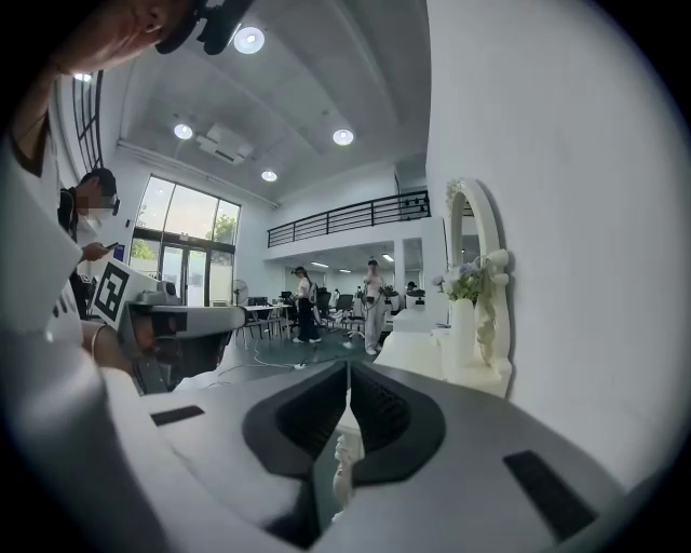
### Depth estimate for the surface at (313, 208), please.
(1) 809cm
(2) 546cm
(3) 250cm
(4) 369cm
(2)

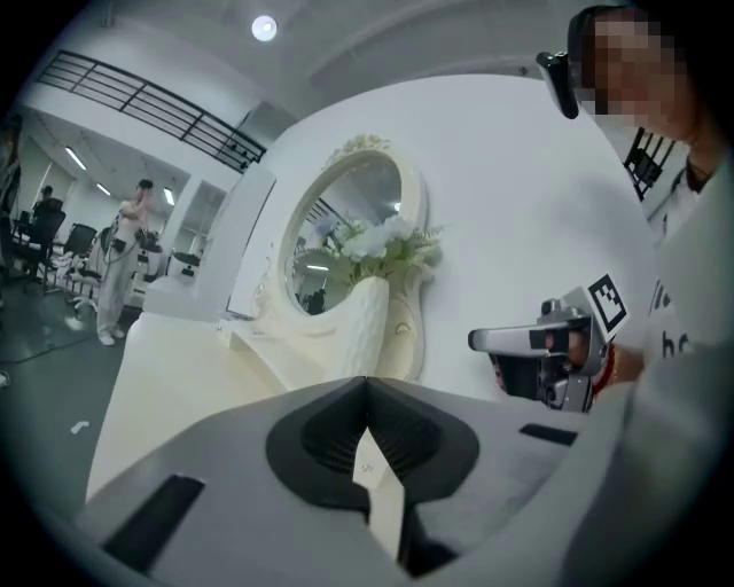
### Depth estimate for the surface at (484, 205), please.
(1) 33cm
(2) 67cm
(3) 16cm
(1)

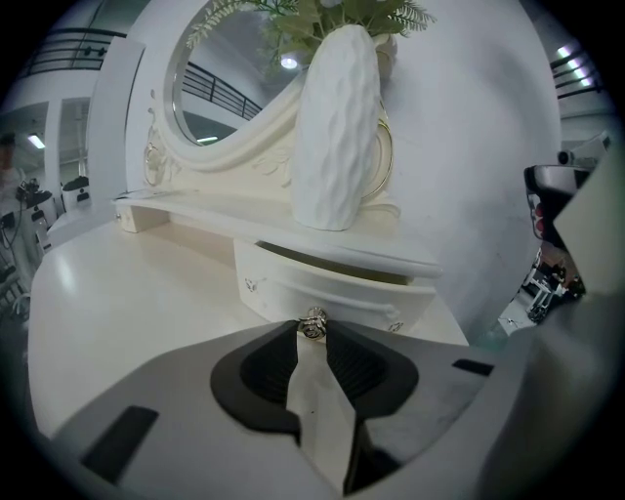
### Depth estimate for the surface at (224, 332), please.
(1) 12cm
(2) 17cm
(1)

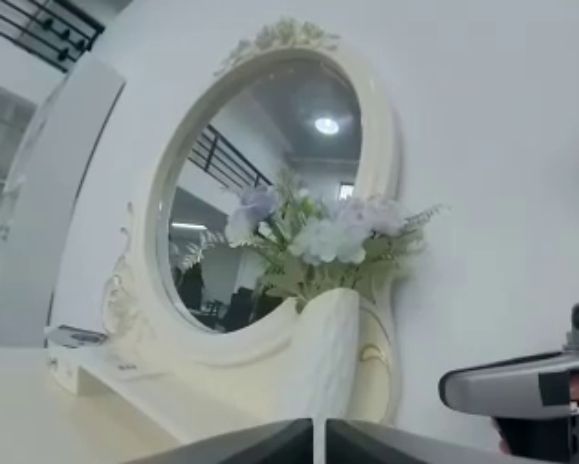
### Depth estimate for the surface at (272, 65), please.
(1) 128cm
(2) 60cm
(3) 28cm
(2)

